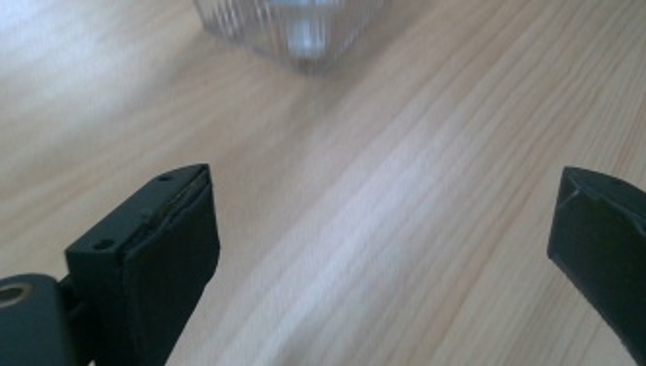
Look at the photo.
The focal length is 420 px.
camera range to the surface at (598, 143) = 0.200 meters
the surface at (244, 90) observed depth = 0.224 meters
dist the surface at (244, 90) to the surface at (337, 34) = 0.061 meters
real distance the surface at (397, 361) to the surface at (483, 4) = 0.216 meters
